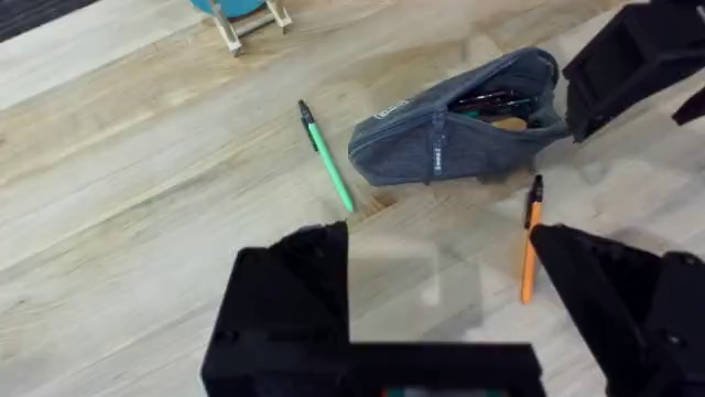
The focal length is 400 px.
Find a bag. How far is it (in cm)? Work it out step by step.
Pixel: (424, 143)
Edge pixels: (362, 174), (553, 94)
Size in pixels = sqrt((553 - 362)^2 + (174 - 94)^2) = 207 px
Physical size ≈ 23.0 cm
Depth = focal length * physical size / size in pixels = 400 * 23.0 / 207 = 44.4 cm
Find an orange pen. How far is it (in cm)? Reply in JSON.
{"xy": [534, 199], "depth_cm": 45.3}
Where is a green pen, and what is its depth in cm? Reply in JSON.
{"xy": [306, 117], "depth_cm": 47.0}
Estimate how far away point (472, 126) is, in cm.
39.4
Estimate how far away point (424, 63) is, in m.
0.50
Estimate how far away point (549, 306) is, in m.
0.44
